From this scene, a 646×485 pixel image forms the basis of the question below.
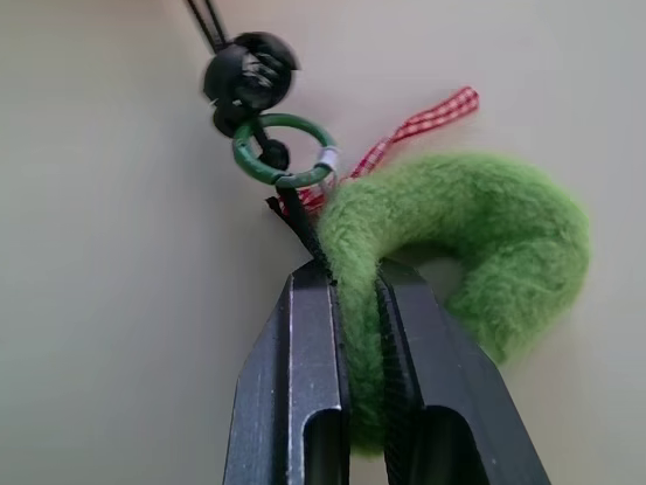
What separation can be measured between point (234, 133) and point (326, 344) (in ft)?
0.191

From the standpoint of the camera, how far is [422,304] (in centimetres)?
7.5

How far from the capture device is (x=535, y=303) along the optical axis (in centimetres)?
8.8

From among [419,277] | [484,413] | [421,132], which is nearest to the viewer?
[484,413]

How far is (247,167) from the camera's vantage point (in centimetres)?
9.9

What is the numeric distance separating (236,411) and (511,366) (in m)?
0.068

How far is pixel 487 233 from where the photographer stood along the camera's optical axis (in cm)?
9.7

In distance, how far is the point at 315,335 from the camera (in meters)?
0.068

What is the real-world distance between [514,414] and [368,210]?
45 millimetres

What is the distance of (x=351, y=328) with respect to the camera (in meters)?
0.080

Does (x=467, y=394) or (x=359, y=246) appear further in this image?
(x=359, y=246)

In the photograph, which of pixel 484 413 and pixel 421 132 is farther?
pixel 421 132

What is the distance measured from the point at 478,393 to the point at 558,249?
1.63 inches

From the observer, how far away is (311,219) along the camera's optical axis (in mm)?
110

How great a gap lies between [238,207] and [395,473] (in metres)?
0.068

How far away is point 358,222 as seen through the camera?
0.091 meters

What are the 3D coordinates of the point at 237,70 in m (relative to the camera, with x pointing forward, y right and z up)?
(0.100, -0.018, 0.037)

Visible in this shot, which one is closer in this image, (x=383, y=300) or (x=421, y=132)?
(x=383, y=300)

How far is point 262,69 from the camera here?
100 mm

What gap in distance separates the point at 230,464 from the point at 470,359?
0.119 feet

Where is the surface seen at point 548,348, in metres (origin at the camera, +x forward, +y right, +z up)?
(0.105, 0.051, -0.024)

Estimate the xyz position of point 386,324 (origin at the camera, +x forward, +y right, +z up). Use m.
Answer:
(0.074, 0.010, -0.013)

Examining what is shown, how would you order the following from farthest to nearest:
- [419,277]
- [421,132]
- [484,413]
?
1. [421,132]
2. [419,277]
3. [484,413]
